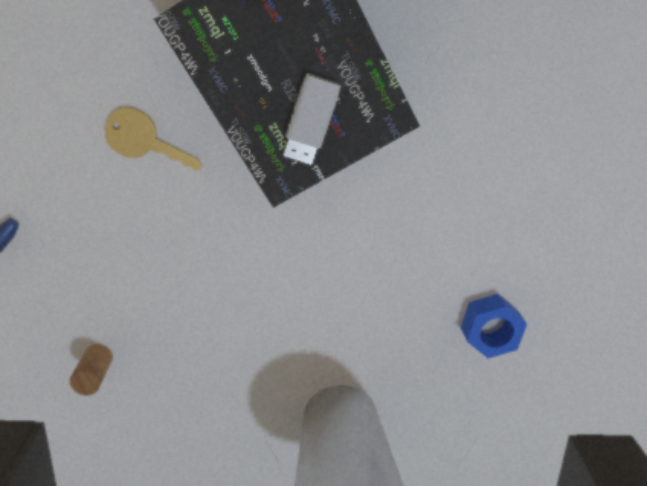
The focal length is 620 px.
Measured from the camera, the cylinder at (90, 370) is 35.8 cm away.
Along the camera's viewing axis, the spot at (104, 46) is 31.6 cm out.
The camera is separated from the nut at (501, 335) by 38.6 cm.
Comparing the key at (141, 138) with the spot at (232, 26), the nearer to the camera is the spot at (232, 26).
In this image, the depth of the cup at (347, 471) is roughly 32.1 cm.
The camera depth at the plug at (310, 118) is 29.0 cm.
The distance from the camera to the box at (270, 57) is 28.7 cm.
From the viewpoint of this photo, the spot at (519, 149) is 34.7 cm away.
